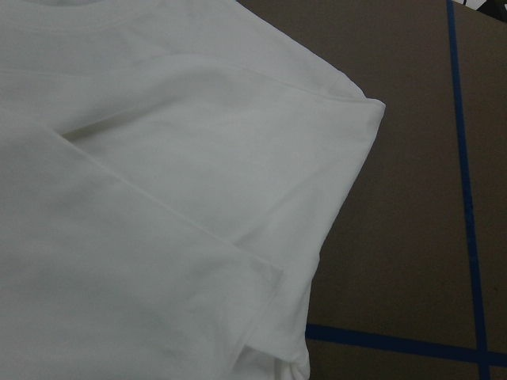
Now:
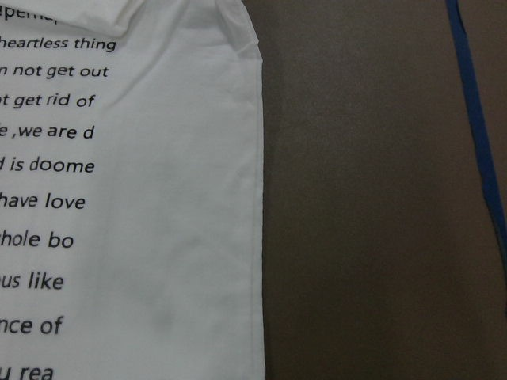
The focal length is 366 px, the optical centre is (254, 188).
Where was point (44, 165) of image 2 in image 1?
out of view
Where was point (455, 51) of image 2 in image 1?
out of view
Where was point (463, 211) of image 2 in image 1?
out of view
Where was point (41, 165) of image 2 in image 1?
out of view
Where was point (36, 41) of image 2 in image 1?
out of view
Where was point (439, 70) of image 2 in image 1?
out of view
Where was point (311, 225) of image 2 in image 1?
out of view
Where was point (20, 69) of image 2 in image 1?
out of view
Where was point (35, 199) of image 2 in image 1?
out of view
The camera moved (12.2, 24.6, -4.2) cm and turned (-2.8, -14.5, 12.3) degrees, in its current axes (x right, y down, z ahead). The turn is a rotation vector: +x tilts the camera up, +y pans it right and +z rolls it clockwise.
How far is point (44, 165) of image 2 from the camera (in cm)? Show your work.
Match in image 1: out of view, so can't triangulate
Depth ≈ 21.9 cm
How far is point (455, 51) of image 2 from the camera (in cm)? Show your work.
Match in image 1: out of view, so can't triangulate
Depth ≈ 24.6 cm
